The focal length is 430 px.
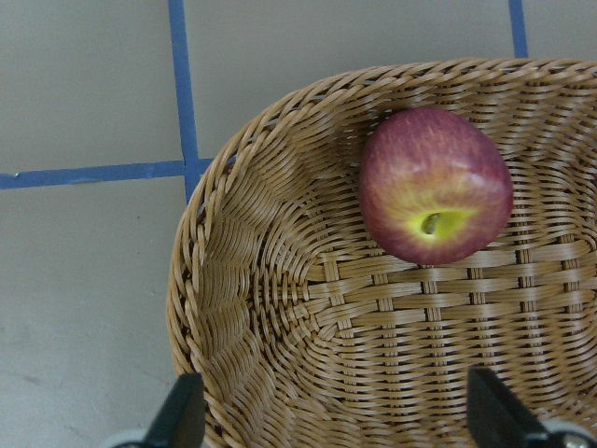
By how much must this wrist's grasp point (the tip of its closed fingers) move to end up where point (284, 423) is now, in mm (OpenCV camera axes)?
(-20, 54, 84)

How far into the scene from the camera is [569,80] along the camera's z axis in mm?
232

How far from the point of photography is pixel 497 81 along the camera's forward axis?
23.1 cm

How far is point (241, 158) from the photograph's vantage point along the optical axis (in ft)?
0.699

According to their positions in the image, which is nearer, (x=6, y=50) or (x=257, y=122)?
(x=257, y=122)

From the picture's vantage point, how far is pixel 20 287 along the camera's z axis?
0.266 m

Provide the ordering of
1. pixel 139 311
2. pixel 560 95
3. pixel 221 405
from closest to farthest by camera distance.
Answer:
pixel 221 405 → pixel 560 95 → pixel 139 311

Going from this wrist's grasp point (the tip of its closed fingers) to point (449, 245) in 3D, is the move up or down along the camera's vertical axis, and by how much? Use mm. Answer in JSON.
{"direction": "up", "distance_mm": 46}

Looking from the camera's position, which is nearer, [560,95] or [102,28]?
[560,95]

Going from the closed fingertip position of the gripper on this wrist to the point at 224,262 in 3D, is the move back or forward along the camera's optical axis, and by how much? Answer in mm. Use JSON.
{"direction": "forward", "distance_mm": 77}

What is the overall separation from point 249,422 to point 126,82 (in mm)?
219

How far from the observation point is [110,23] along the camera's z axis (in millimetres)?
280

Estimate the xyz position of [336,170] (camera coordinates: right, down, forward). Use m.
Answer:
(0.022, -0.033, 0.268)

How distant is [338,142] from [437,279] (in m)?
0.106

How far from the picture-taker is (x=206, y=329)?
218 mm

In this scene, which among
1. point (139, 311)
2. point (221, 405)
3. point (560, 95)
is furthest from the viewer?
point (139, 311)

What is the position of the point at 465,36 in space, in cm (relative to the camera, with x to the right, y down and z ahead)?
(11.5, -13.0, 30.2)

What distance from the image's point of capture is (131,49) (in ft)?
0.920

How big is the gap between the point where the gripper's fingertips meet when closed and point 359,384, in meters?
0.119

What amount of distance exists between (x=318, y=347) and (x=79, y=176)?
0.183 metres

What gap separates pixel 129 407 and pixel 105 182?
141 millimetres

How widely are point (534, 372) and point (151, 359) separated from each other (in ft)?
0.793

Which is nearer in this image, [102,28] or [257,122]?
[257,122]

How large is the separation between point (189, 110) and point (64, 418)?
207mm

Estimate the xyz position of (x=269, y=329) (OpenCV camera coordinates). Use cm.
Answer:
(-1.9, 6.4, 26.5)

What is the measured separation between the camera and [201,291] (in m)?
0.215

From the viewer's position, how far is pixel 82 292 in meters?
0.269
